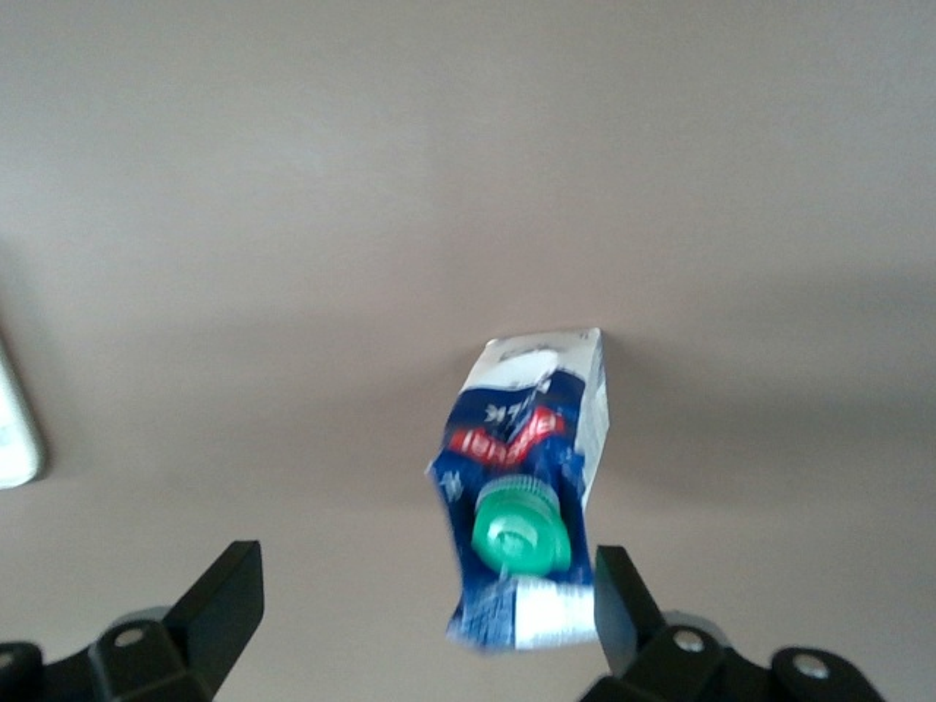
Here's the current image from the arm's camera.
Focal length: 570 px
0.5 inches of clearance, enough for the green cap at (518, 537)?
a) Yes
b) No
b
